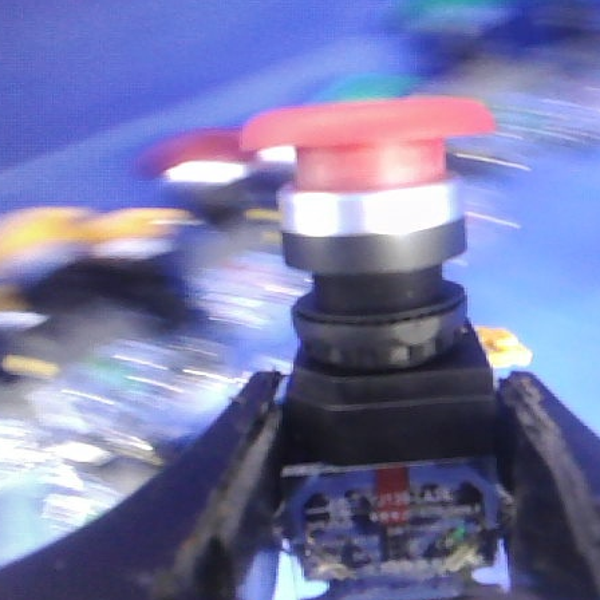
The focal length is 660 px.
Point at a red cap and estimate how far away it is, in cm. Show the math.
Location: (356, 143)
Endpoints: (364, 100), (371, 187)
Size in the image = √((371 − 364)² + (187 − 100)²) = 87 px
Actual size ≈ 1.3 cm
Distance = focal length × actual size / size in the image = 660 × 1.3 / 87 = 9.9 cm
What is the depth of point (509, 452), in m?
0.105
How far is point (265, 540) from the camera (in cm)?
9.3
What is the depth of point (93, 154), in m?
0.287
